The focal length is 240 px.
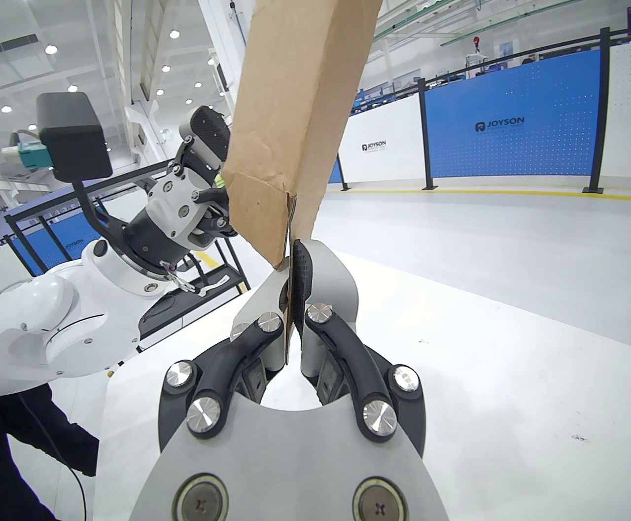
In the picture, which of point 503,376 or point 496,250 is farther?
point 496,250

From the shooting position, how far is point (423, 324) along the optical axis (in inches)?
13.87

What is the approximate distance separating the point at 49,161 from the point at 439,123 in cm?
300.9

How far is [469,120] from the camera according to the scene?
2.137 metres

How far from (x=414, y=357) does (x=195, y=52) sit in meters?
6.278

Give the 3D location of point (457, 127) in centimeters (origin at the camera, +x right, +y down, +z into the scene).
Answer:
(158.9, -126.0, 223.3)

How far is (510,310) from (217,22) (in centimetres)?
437.4

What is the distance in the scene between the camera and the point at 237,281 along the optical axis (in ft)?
4.429

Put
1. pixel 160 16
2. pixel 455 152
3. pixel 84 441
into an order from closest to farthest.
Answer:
1. pixel 84 441
2. pixel 455 152
3. pixel 160 16

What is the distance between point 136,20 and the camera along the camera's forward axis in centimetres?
371.6

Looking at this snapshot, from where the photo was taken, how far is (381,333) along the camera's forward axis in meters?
0.363

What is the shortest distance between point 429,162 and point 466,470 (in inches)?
117.26

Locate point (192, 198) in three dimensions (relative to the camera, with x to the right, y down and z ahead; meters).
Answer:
(-0.089, -0.047, 0.201)

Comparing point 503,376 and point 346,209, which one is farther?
point 346,209

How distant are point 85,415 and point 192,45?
18.993ft

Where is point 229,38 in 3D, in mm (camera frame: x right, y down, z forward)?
(-879, -2881, 3053)

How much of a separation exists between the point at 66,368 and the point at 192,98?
6299mm

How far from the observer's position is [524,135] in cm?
189.2

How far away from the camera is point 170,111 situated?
506.6 cm

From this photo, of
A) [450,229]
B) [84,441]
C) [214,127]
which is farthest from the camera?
[450,229]

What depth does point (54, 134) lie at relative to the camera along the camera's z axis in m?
0.129

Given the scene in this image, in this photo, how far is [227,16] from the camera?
9.614ft

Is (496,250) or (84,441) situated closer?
(84,441)
